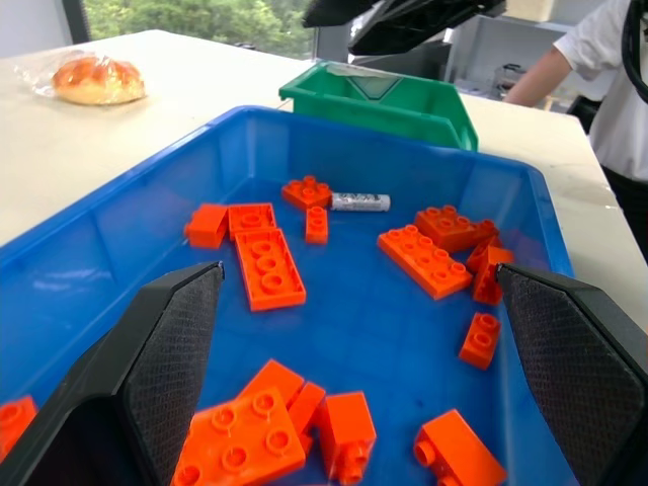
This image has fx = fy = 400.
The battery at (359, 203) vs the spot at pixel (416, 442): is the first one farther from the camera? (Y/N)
Y
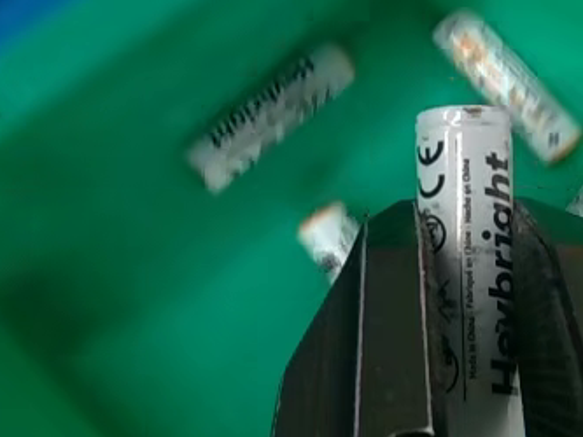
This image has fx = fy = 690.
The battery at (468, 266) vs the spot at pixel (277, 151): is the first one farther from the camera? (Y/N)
N
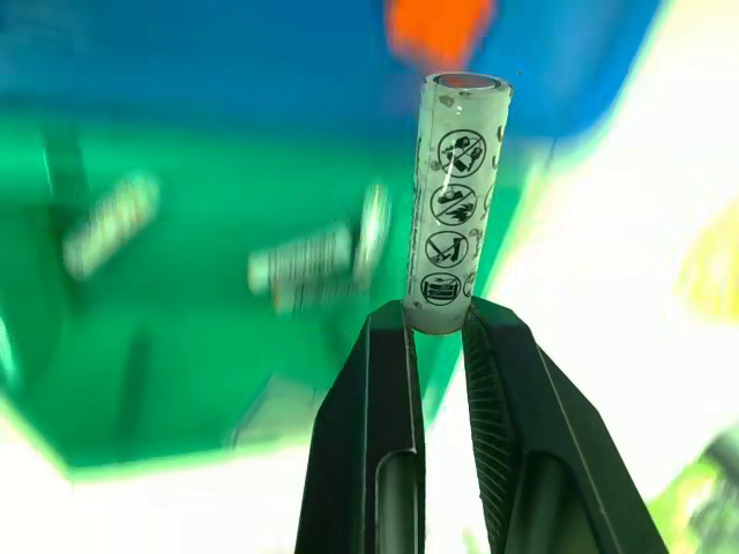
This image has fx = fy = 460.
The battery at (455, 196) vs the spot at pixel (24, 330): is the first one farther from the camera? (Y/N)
N
